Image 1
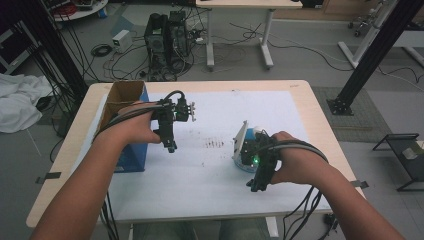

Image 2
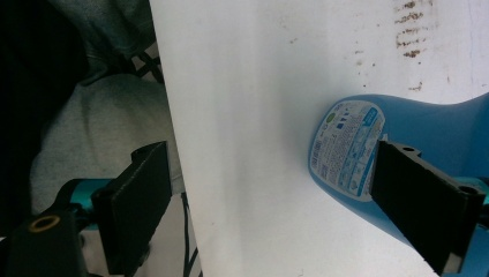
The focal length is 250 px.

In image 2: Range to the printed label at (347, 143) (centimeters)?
~18.1 centimetres.

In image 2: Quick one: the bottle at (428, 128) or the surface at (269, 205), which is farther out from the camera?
The surface at (269, 205).

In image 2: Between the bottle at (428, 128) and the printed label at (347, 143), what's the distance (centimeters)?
~6.8 centimetres.

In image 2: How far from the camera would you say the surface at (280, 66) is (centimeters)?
~23.5 centimetres.

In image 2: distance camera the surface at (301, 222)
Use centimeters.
~25.6 centimetres.

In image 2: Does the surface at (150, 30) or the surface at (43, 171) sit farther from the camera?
The surface at (150, 30).

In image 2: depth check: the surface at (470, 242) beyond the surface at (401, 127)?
No.

